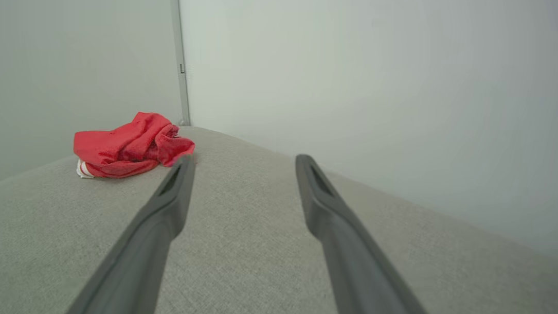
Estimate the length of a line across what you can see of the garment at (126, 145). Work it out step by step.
Real span ≈ 16.4 cm
Endpoints: (79, 157), (177, 134)
Apparent span = √((177 - 79)² + (157 - 134)²) = 101 px
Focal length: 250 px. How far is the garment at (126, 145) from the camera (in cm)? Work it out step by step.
Depth = focal length × real span / apparent span = 250 × 16.4 / 101 = 40.6 cm
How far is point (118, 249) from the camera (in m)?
0.07
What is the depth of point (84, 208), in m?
0.34
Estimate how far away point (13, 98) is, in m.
0.63
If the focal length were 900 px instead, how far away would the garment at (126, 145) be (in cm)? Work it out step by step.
Depth = focal length × real span / apparent span = 900 × 16.4 / 101 = 146.1 cm
